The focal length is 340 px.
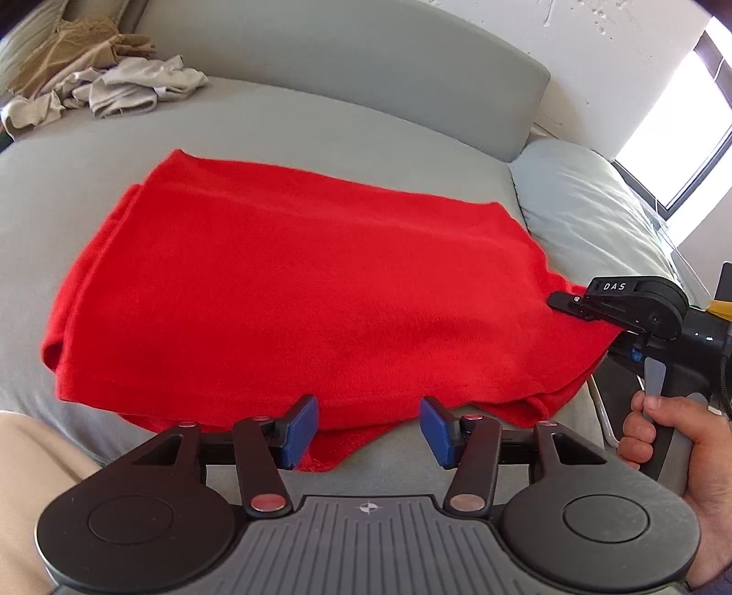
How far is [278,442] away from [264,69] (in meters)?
0.647

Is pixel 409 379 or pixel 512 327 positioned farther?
pixel 512 327

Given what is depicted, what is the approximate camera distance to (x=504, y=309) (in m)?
0.263

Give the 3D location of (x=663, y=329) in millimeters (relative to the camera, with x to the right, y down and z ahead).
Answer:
(223, 7, 188)

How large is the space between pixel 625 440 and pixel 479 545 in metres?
0.251

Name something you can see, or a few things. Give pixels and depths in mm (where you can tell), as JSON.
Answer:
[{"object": "red garment", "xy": [293, 293], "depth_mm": 202}, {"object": "pale cushion", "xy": [590, 206], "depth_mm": 443}, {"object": "grey sofa seat", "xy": [320, 124], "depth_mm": 411}, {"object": "bright window", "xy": [677, 115]}]

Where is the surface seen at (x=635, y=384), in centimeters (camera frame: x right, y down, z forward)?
(29.1, 7.0, 28.6)

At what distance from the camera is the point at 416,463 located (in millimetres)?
177

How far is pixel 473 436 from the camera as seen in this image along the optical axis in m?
0.089

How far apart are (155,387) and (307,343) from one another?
0.283 feet

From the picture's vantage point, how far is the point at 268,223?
232 millimetres

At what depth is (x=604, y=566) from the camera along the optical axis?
3.5 cm

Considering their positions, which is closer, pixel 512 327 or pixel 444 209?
pixel 512 327

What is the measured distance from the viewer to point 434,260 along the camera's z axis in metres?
0.264

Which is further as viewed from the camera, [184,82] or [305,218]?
[184,82]

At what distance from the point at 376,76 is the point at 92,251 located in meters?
0.557

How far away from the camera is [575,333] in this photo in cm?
25.4

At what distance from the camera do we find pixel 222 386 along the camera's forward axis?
15.6 cm
